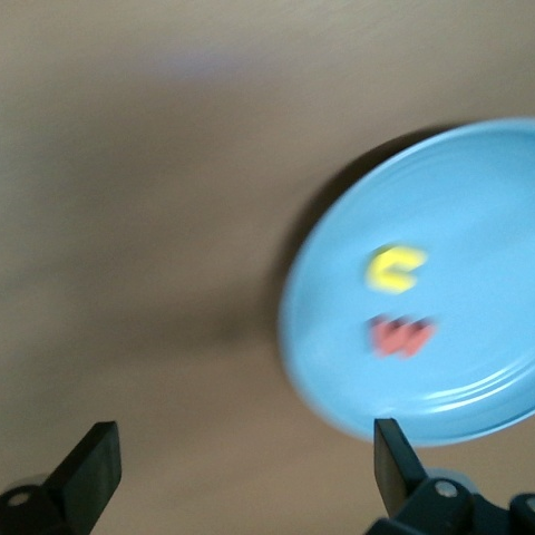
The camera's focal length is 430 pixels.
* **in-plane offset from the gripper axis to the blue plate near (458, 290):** 11.6 centimetres right, 3.8 centimetres up
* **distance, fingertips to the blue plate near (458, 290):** 14.9 centimetres
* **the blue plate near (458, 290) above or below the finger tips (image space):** above
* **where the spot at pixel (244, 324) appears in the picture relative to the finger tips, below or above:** above
